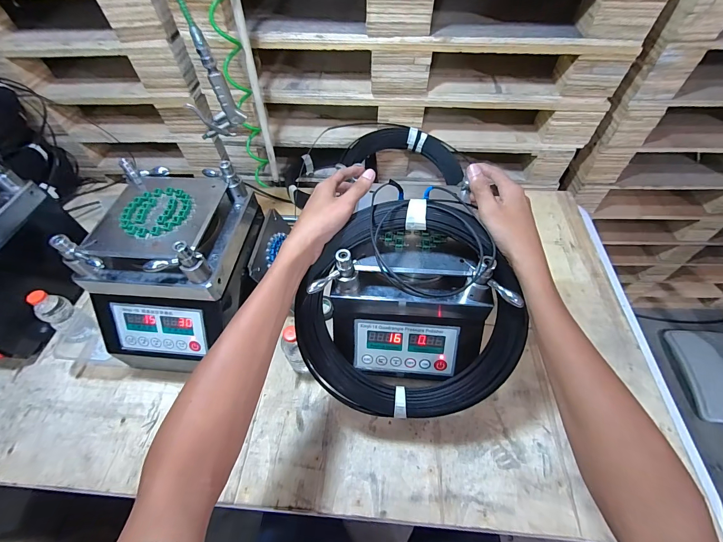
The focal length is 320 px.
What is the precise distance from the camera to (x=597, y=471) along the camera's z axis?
0.953ft

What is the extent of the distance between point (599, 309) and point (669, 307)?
1274 mm

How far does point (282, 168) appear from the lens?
1.054 m

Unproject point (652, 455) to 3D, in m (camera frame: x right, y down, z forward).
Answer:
(0.245, 0.156, 0.271)

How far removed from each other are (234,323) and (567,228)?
2.643ft

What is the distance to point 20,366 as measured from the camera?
2.127 feet

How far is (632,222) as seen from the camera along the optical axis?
112.0 centimetres

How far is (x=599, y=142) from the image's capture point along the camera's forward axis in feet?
2.886

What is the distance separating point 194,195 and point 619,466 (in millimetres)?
617

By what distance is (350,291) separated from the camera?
442 millimetres

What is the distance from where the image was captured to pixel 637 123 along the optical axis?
80.3 cm

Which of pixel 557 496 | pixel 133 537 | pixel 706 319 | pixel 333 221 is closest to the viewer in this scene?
pixel 133 537

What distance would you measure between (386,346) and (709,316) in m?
1.876

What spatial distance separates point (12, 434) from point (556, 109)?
1.337m

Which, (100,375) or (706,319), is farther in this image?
(706,319)

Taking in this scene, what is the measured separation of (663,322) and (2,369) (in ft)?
7.412

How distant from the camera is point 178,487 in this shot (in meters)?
0.265

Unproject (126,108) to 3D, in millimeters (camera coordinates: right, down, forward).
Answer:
(-716, -495, 977)

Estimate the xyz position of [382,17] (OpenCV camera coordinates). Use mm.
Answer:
(46, -541, 686)

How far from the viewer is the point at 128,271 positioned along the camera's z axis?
48.6 cm

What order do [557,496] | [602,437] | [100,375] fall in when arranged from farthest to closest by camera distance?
[100,375] > [557,496] > [602,437]

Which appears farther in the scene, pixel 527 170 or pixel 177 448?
pixel 527 170

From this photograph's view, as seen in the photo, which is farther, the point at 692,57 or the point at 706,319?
the point at 706,319
